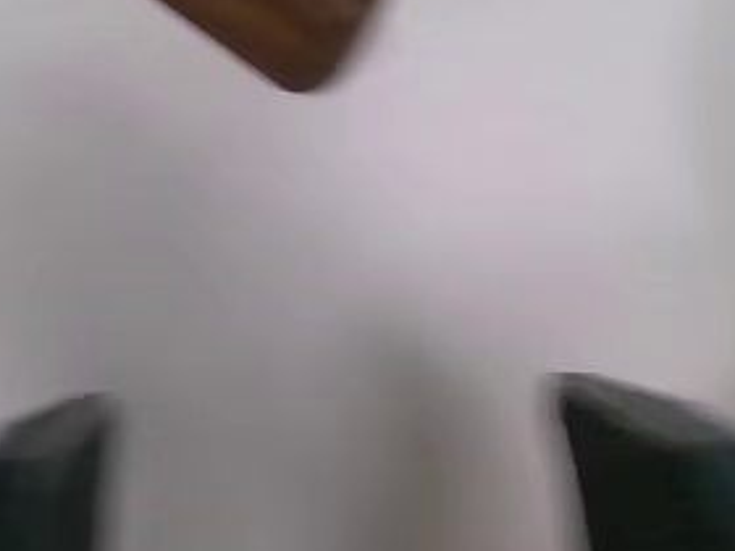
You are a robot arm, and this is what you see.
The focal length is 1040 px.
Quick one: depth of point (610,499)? 0.091 m.
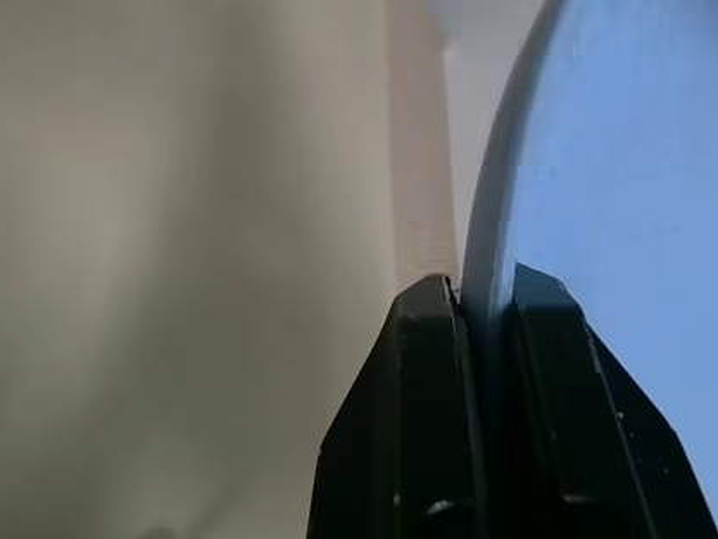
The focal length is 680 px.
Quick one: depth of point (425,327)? 0.074 m.
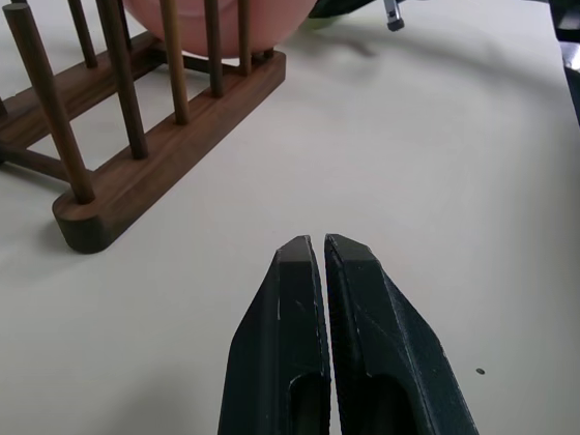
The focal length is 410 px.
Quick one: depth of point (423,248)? 0.190 m.
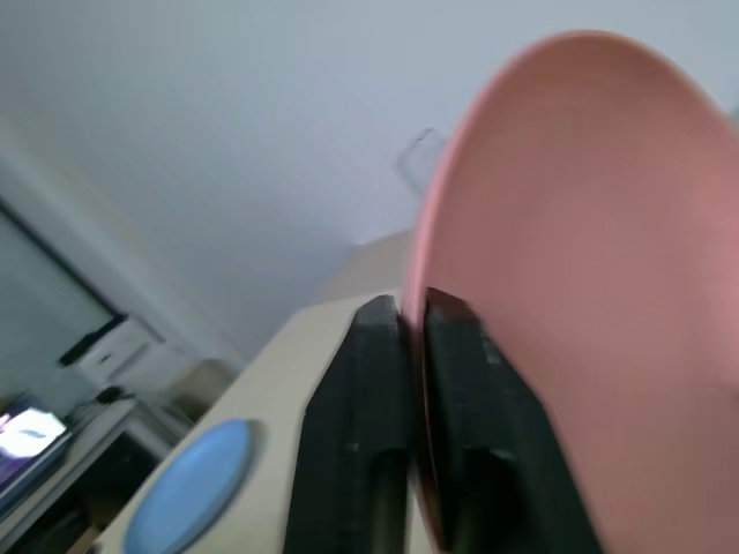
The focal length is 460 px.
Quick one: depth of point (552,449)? 0.061 m.
